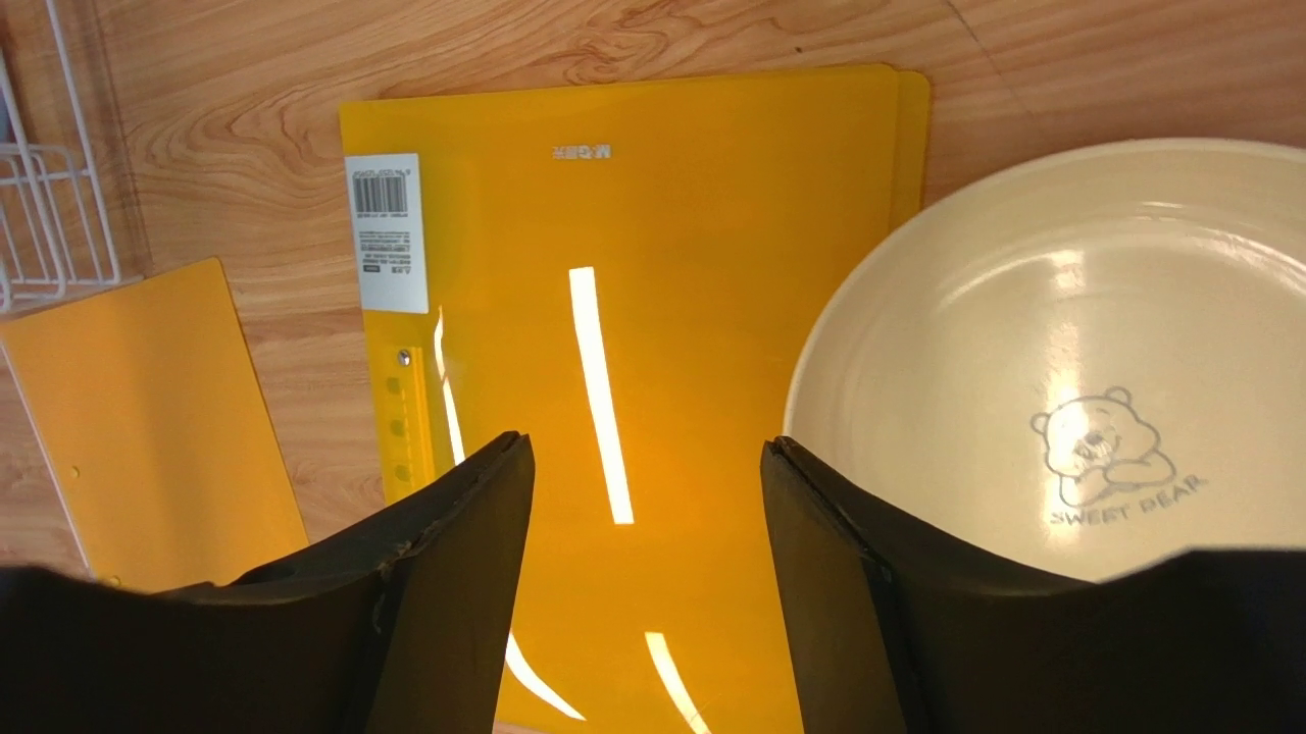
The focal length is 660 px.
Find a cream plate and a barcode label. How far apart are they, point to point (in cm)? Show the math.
Cream plate: pixel (1049, 385), depth ≈ 20.8 cm
Barcode label: pixel (388, 236), depth ≈ 29.8 cm
Offset in the image plane ≈ 25.4 cm
Depth offset = 29.8 - 20.8 = 9.0 cm
Total distance = sqrt(offset in the image plane^2 + depth offset^2) = sqrt(25.4^2 + 9.0^2) = 26.9 cm
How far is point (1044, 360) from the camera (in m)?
0.207
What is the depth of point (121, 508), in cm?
47.8
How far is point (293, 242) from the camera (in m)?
0.351
